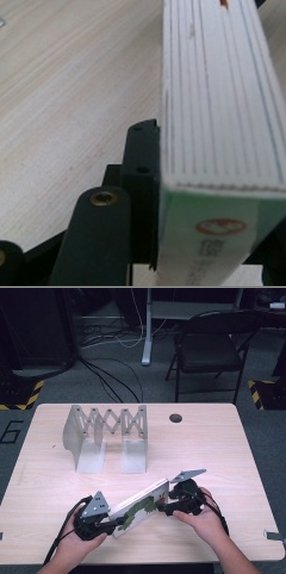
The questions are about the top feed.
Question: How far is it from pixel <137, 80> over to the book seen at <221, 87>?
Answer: 169 millimetres.

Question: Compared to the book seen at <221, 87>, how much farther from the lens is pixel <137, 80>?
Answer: 165 millimetres.

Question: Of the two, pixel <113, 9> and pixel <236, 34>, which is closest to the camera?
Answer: Pixel <236, 34>.

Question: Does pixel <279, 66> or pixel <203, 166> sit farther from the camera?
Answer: Pixel <279, 66>.

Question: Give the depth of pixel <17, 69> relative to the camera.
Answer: 222 millimetres.

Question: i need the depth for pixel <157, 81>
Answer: 223 millimetres.

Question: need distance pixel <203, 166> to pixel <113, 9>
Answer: 242 millimetres.

